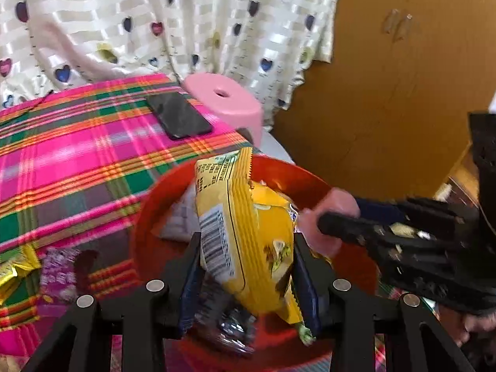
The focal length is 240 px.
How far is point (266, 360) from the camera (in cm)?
14.5
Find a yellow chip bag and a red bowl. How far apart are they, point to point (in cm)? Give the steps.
Yellow chip bag: at (246, 222), depth ≈ 9.1 cm
Red bowl: at (278, 345), depth ≈ 16.2 cm
Difference in the image plane ≈ 12.4 cm
Depth difference = 16.2 - 9.1 = 7.1 cm
Straight-line distance = √(difference in the image plane² + depth difference²) = √(12.4² + 7.1²) = 14.3 cm
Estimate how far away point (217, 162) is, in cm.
11.2
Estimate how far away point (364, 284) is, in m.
0.187
